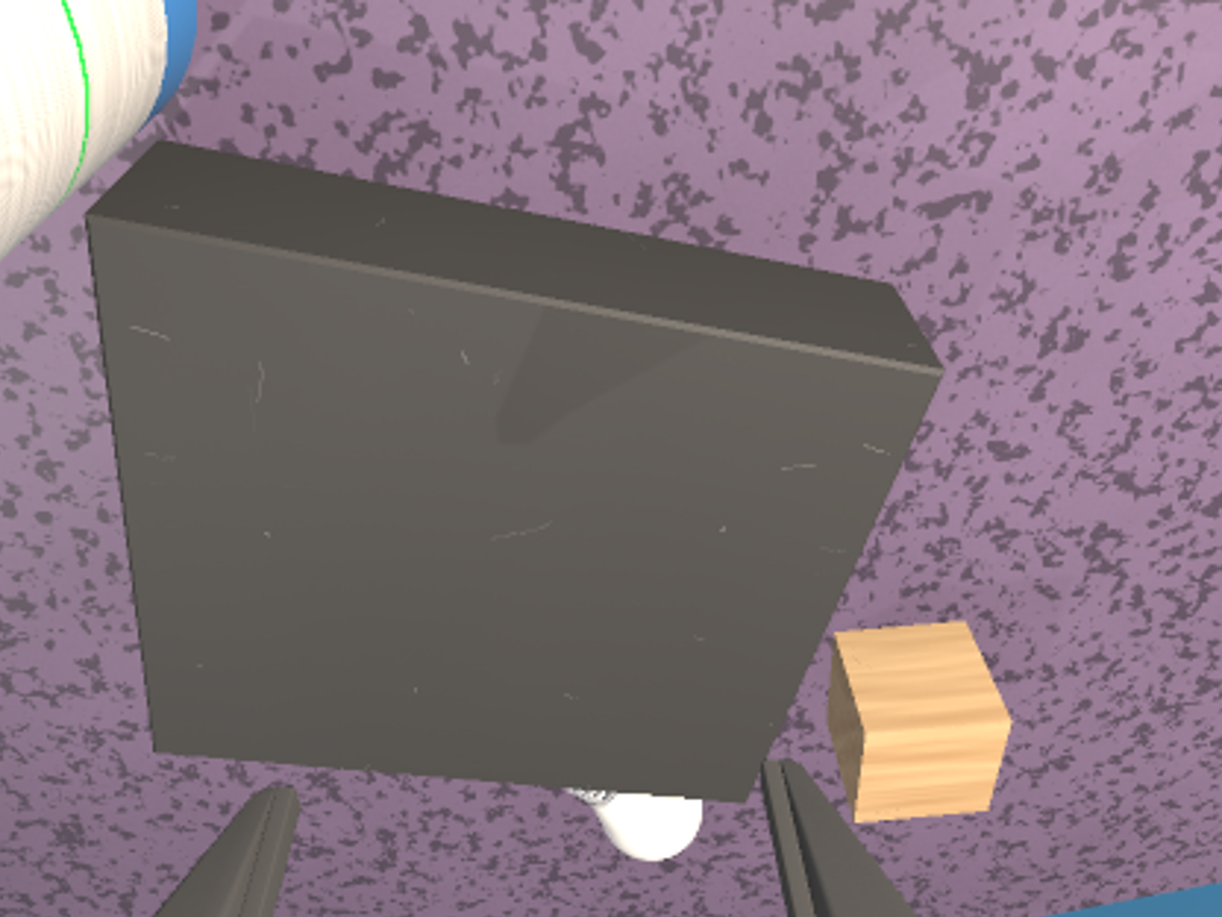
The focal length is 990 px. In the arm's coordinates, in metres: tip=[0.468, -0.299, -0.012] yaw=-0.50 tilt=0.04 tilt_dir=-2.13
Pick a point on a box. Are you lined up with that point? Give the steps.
Box: pixel (480, 477)
Where the gripper would land: (538, 550)
Error right in the image: about -0.009 m
Error up in the image: about 0.016 m
Image right, in the arm's axes = (cos(yaw), sin(yaw)) = (cos(-0.50), sin(-0.50)) = (0.878, -0.479)
Image up, in the arm's axes = (-sin(yaw), cos(yaw)) = (0.479, 0.878)
Move = error right * image right + error up * image up = -0.009 * (0.878, -0.479) + 0.016 * (0.479, 0.878) = (0.000, 0.018) m
Goal = tip + move = (0.468, -0.299) + (0.000, 0.018) = (0.468, -0.281) m
Length of the move = sqrt(0.000^2 + 0.018^2) = 0.018 m
Lined up (within 0.02 m)? 0.018 < 0.02, so yes
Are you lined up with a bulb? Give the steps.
Bulb: pixel (644, 821)
Where the gripper would land: (538, 550)
Error right in the image: about 0.020 m
Error up in the image: about -0.094 m
Image right, in the arm's axes = (cos(yaw), sin(yaw)) = (cos(-0.50), sin(-0.50)) = (0.878, -0.479)
Image up, in the arm's axes = (-sin(yaw), cos(yaw)) = (0.479, 0.878)
Move = error right * image right + error up * image up = 0.020 * (0.878, -0.479) + (-0.094) * (0.479, 0.878) = (-0.027, -0.092) m
Goal = tip + move = (0.468, -0.299) + (-0.027, -0.092) = (0.441, -0.391) m
Length of the move = sqrt((-0.027)^2 + (-0.092)^2) = 0.096 m
Lined up (within 0.02 m)? 0.096 >= 0.02, so no
